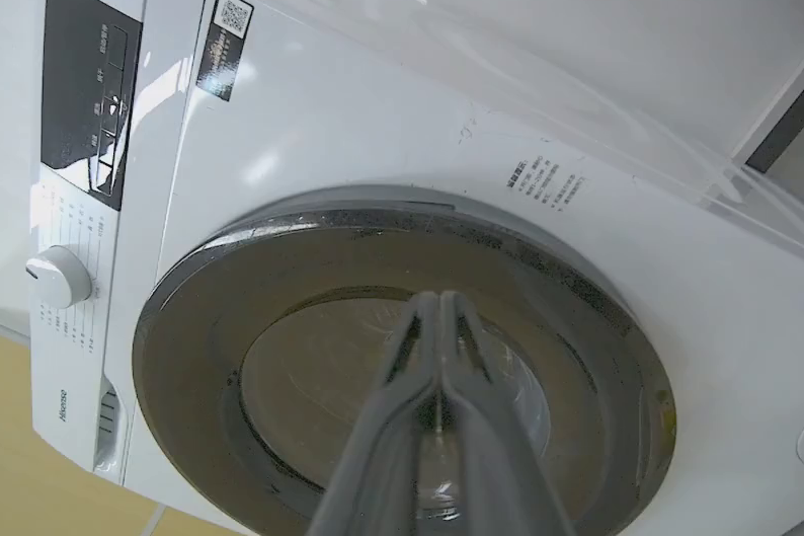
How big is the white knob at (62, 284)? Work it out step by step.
Physical size ≈ 5.2 cm
Opposite edges: (47, 249), (72, 304)
Apparent size = √((72 - 47)² + (304 - 249)²) = 60 px
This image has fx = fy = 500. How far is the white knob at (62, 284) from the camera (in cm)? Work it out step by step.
Distance from the camera = focal length × physical size / apparent size = 500 × 5.2 / 60 = 43.3 cm
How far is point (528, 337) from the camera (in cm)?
38.5
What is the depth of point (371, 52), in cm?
31.1
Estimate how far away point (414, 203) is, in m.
0.33
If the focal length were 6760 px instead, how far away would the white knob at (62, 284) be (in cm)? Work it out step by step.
Distance from the camera = focal length × physical size / apparent size = 6760 × 5.2 / 60 = 585.9 cm
